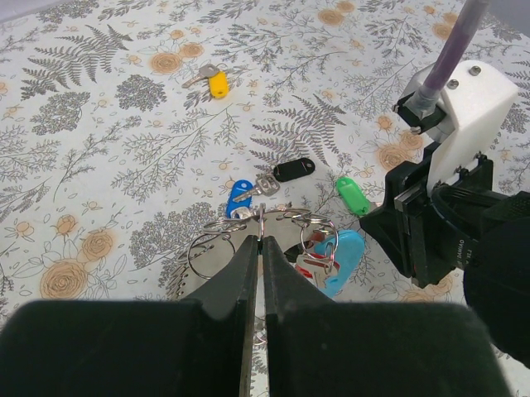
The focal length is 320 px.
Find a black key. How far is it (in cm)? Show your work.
Pixel: (302, 167)
Edge pixels: (273, 175), (314, 164)
Apparent size = sqrt((314 - 273)^2 + (175 - 164)^2) = 42 px
Real size: about 4.9 cm
Depth = focal length * real size / apparent size = 320 * 4.9 / 42 = 37.3 cm
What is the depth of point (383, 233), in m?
0.29
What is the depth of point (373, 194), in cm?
35.1
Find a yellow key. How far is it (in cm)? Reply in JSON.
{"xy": [218, 82], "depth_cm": 39.8}
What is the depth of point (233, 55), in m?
0.43
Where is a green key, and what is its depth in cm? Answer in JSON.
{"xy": [350, 192], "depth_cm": 34.5}
